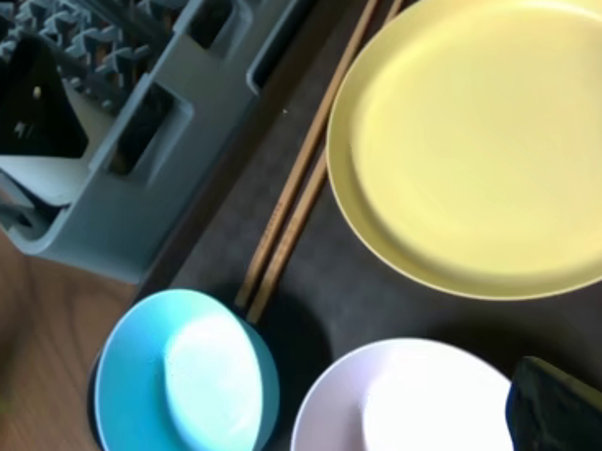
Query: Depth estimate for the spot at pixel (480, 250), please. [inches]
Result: 11.8 in or so.
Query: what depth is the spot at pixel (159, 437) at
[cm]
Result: Estimated at 34.1 cm.
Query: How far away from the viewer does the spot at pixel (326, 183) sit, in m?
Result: 0.347 m or so.
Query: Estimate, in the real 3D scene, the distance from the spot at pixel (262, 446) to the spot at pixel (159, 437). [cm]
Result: approx 7.8 cm
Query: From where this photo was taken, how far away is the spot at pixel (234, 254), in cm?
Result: Estimated at 36.0 cm.
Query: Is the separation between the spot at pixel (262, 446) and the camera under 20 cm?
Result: No.
